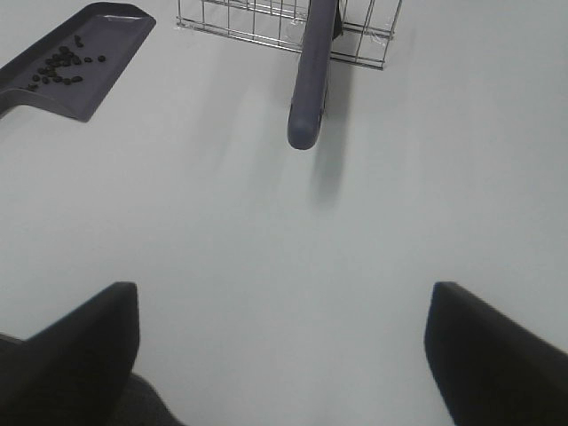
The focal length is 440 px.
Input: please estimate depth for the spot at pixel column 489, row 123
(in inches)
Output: Maybe 21.6 inches.
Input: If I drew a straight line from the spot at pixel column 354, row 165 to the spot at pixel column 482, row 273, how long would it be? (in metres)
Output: 0.167 metres
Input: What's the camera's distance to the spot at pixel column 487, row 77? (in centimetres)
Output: I'd estimate 60.6 centimetres.
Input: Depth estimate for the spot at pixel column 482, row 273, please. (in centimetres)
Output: It's about 41.6 centimetres away.
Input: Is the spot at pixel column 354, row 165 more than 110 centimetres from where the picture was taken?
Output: No
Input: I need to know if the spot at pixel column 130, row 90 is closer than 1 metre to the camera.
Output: Yes
